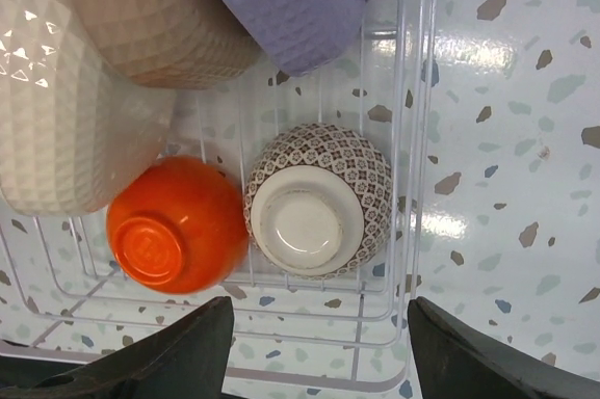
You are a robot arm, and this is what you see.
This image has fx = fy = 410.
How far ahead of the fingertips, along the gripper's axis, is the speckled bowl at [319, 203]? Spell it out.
four inches
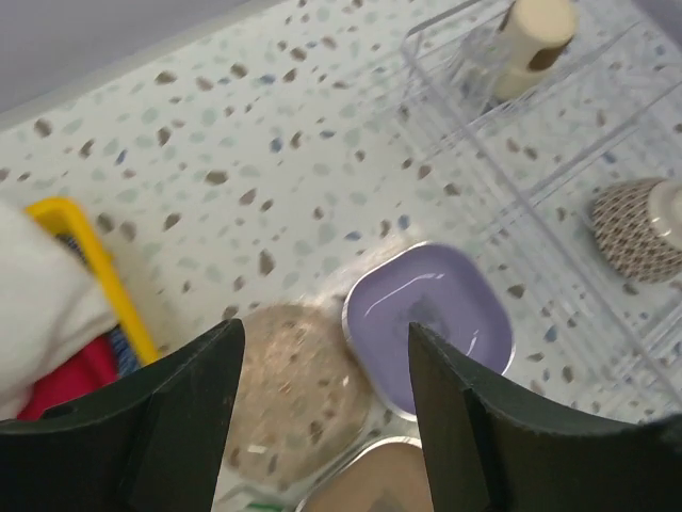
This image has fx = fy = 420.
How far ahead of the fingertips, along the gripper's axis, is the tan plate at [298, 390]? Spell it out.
three inches
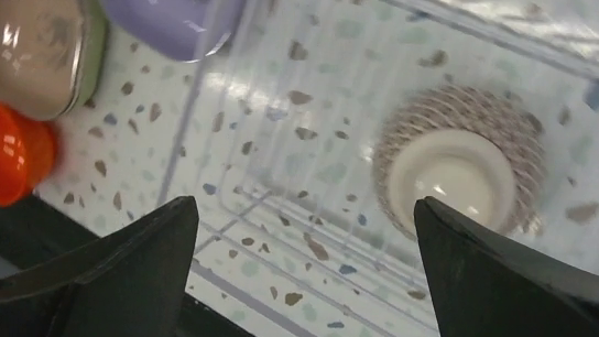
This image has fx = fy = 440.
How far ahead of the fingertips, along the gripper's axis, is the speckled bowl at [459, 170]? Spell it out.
three inches
